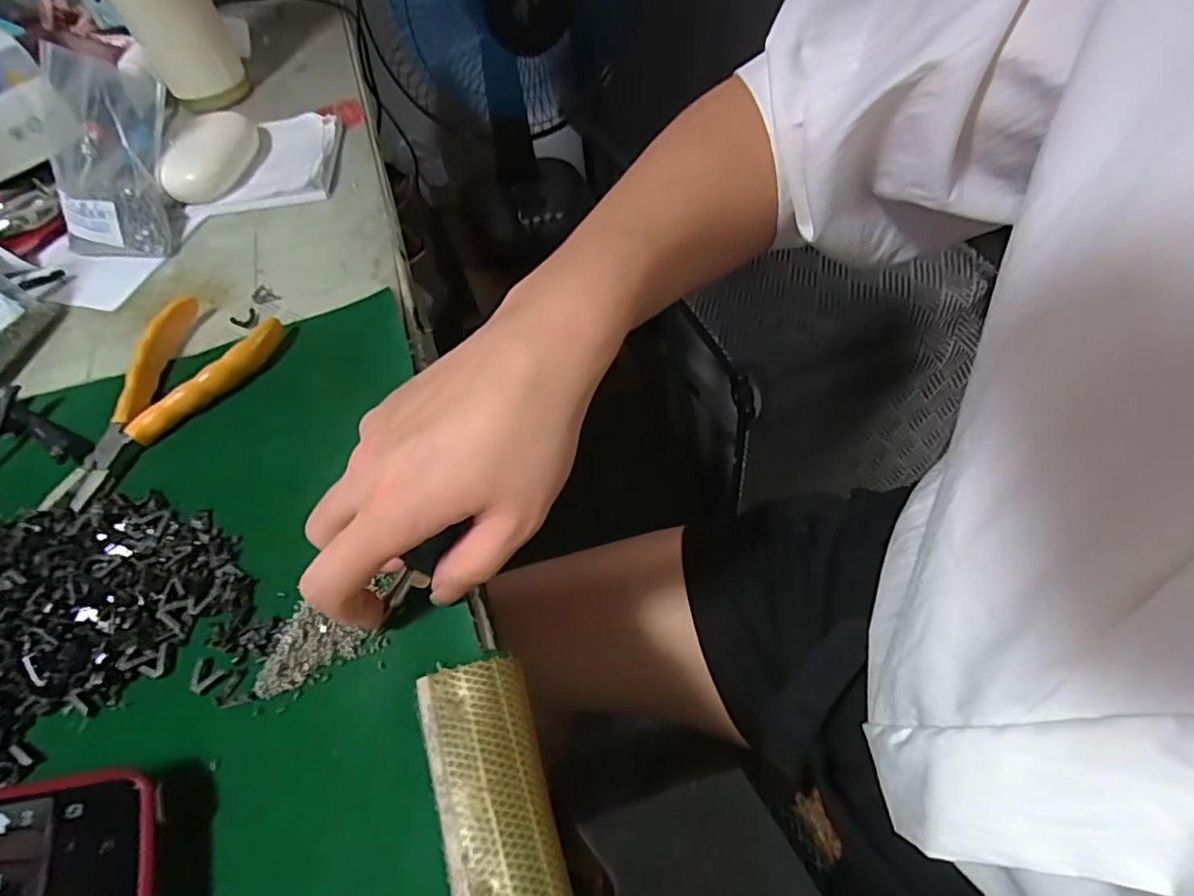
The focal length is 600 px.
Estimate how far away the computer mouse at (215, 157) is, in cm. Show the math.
Edge pixels: (162, 157), (256, 157)
Physical size parallel to the image plane ≈ 7.3 cm
Size in the image = 256 - 162 = 94 px
Depth = focal length · physical size / size in the image = 600 · 7.3 / 94 = 46.6 cm
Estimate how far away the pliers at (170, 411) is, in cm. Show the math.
Edge pixels: (39, 508), (279, 320)
Physical size parallel to the image plane ≈ 17.2 cm
Size in the image = √((279 - 39)² + (508 - 320)²) = 305 px
Depth = focal length · physical size / size in the image = 600 · 17.2 / 305 = 33.8 cm
